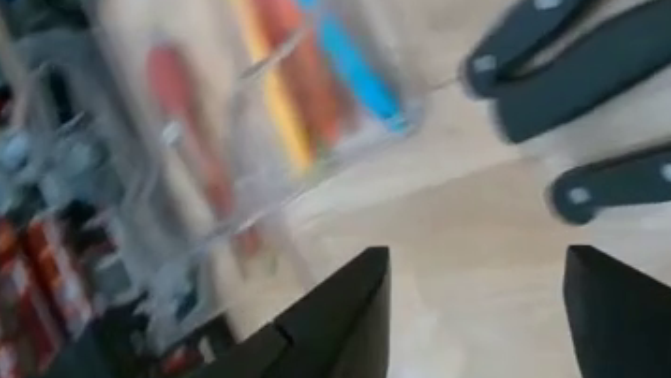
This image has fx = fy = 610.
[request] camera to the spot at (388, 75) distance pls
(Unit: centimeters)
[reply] I'd estimate 30.5 centimeters.
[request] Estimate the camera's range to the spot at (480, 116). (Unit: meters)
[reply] It's roughly 0.260 meters from the lens.
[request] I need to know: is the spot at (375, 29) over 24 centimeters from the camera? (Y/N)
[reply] Y
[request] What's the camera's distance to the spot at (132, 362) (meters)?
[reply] I'd say 0.680 meters.
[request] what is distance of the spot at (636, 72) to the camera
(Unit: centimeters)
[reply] The depth is 17.9 centimeters.
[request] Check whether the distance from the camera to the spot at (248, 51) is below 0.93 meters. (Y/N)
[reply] Y
